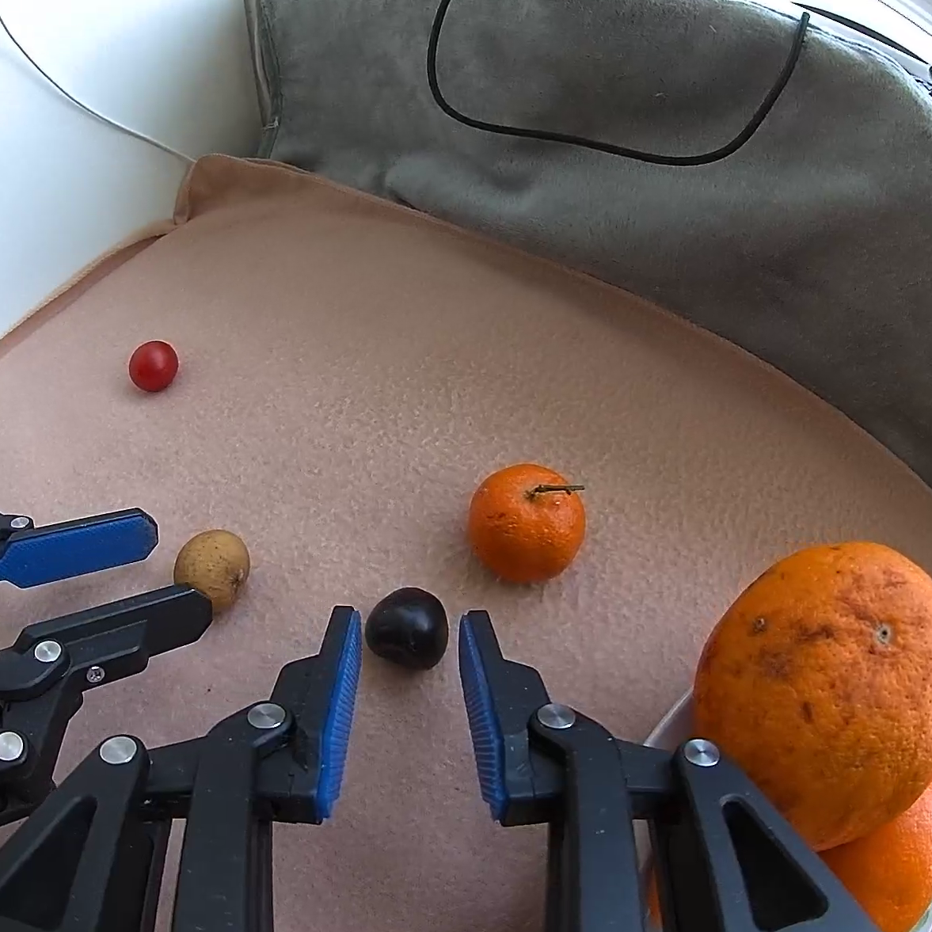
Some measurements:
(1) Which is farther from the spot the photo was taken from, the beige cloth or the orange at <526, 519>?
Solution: My answer is the beige cloth.
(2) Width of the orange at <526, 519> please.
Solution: It measures about 1.4 inches.
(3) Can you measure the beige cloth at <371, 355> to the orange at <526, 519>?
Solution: Just about 4.6 inches.
